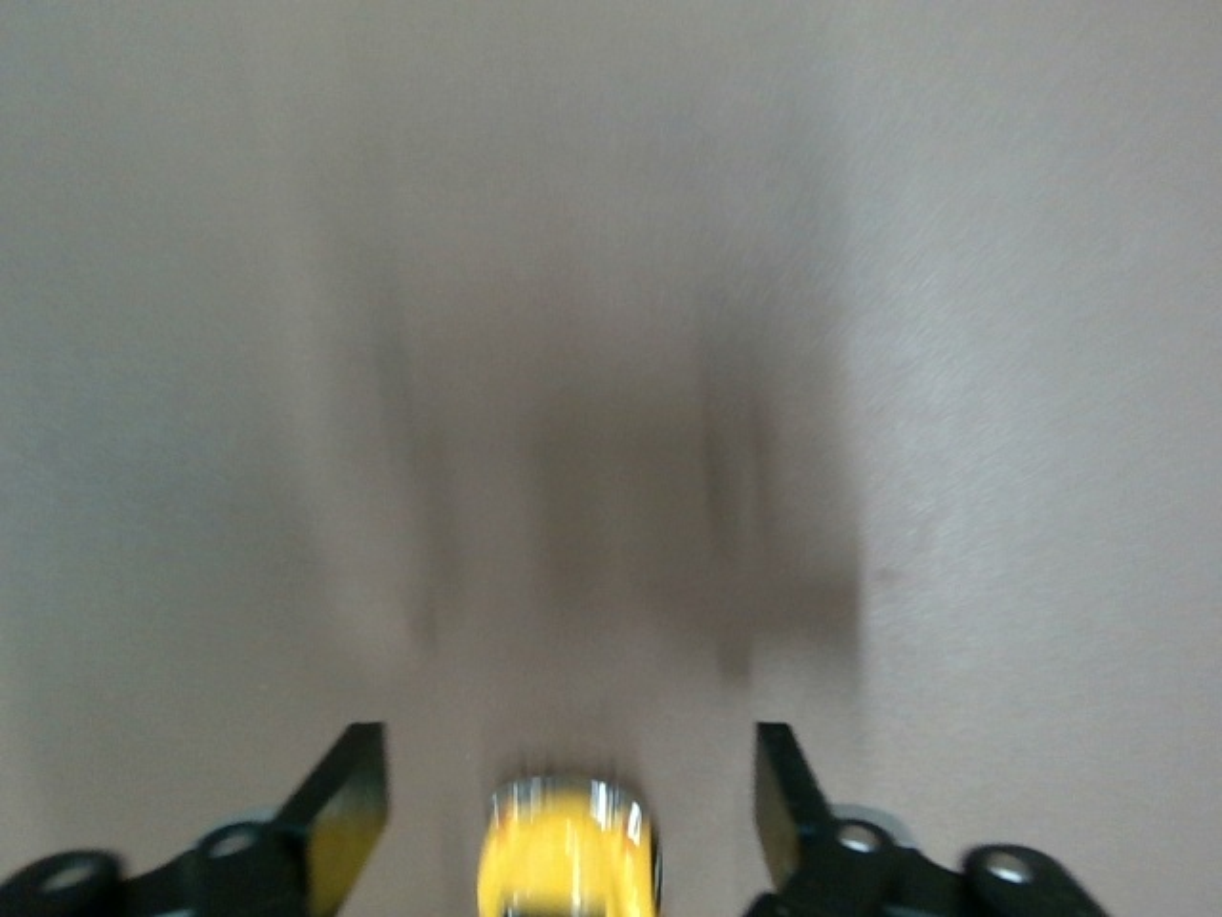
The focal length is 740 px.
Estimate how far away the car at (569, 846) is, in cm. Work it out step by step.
Actual size ~ 4.4 cm
Opposite edges: (484, 846), (655, 846)
Size in the image = 655 - 484 = 171 px
Depth = focal length * actual size / size in the image = 740 * 4.4 / 171 = 19.0 cm
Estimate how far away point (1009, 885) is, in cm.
9.5
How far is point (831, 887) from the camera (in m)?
0.096
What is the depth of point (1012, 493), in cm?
16.8
